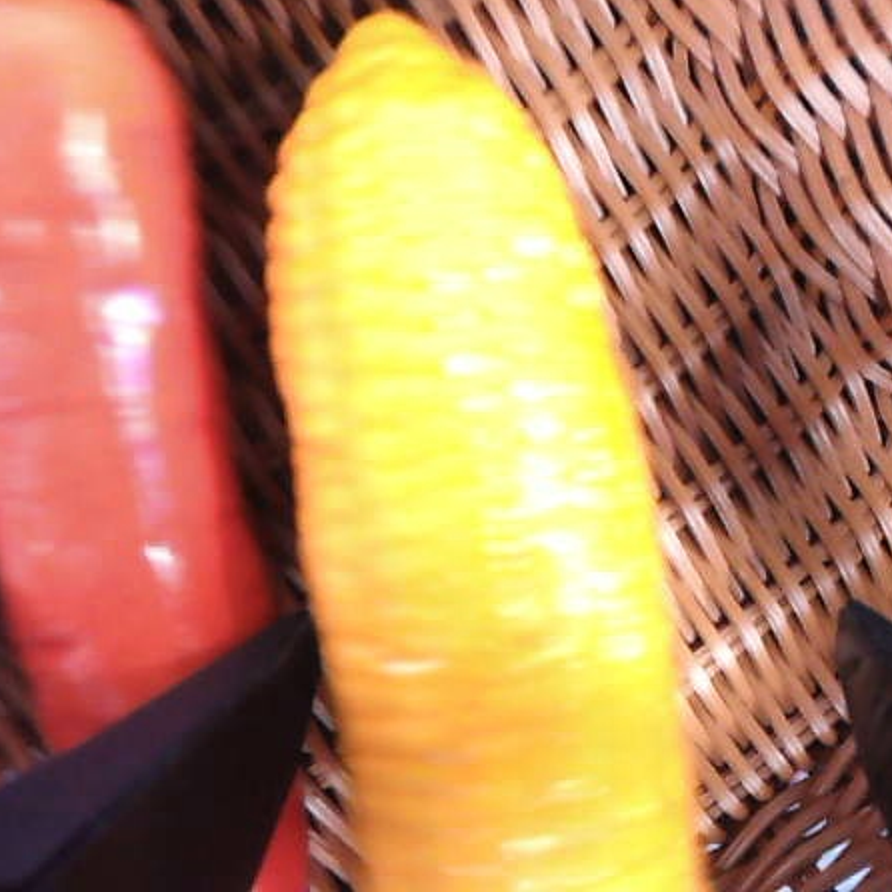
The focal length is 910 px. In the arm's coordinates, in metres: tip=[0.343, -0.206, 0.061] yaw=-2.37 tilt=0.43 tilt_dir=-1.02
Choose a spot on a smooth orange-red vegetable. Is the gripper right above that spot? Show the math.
Smooth orange-red vegetable: pixel (67, 353)
Where the gripper would land: (588, 631)
Error right in the image: about -0.062 m
Error up in the image: about 0.037 m
Image right, in the arm's axes = (cos(yaw), sin(yaw)) = (cos(-2.37), sin(-2.37)) = (-0.717, -0.697)
Image up, in the arm's axes = (-sin(yaw), cos(yaw)) = (0.697, -0.717)
Move = error right * image right + error up * image up = -0.062 * (-0.717, -0.697) + 0.037 * (0.697, -0.717) = (0.070, 0.017) m
Target = tip + move = (0.343, -0.206) + (0.070, 0.017) = (0.413, -0.189) m
Distance to move = sqrt(0.070^2 + 0.017^2) = 0.072 m
Lined up (within 0.02 m)? 0.072 >= 0.02, so no
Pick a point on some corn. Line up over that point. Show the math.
Corn: pixel (477, 513)
Where the gripper would land: (588, 631)
Error right in the image: about -0.015 m
Error up in the image: about 0.017 m
Image right, in the arm's axes = (cos(yaw), sin(yaw)) = (cos(-2.37), sin(-2.37)) = (-0.717, -0.697)
Image up, in the arm's axes = (-sin(yaw), cos(yaw)) = (0.697, -0.717)
Move = error right * image right + error up * image up = -0.015 * (-0.717, -0.697) + 0.017 * (0.697, -0.717) = (0.023, -0.002) m
Target = tip + move = (0.343, -0.206) + (0.023, -0.002) = (0.366, -0.208) m
Distance to move = sqrt(0.023^2 + (-0.002)^2) = 0.023 m
Lined up before moving (within 0.02 m)? 0.023 >= 0.02, so no
